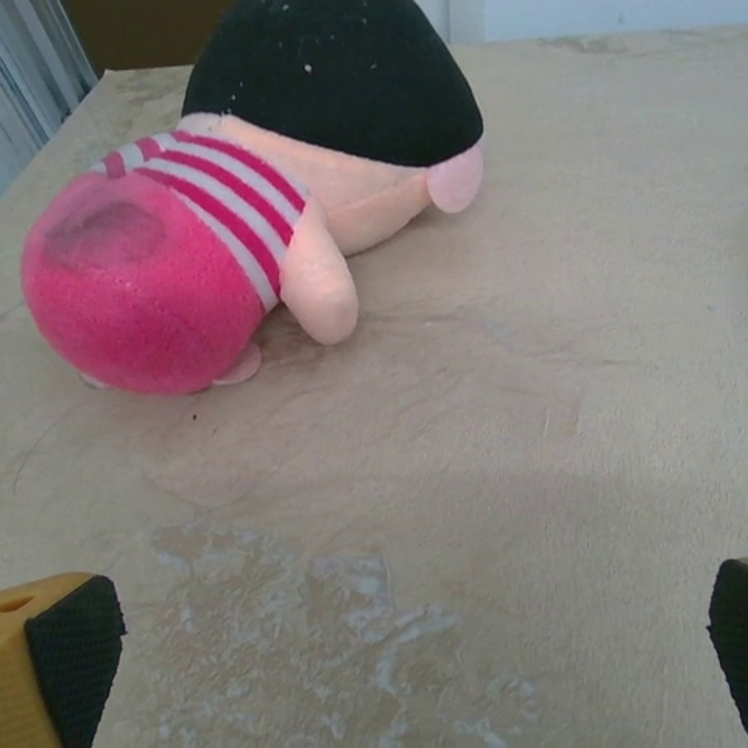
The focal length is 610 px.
Operator: What two moves in the plane at right angles to the fingers would put the TCP in line with the plush doll @ (240, 204)? Round it.
Robot: It needs 5 centimetres left and 4 centimetres up.
Operator: How far in front of the end effector tip, along its axis, is the plush doll @ (240, 204)? Round it.
Robot: It's 12 centimetres.
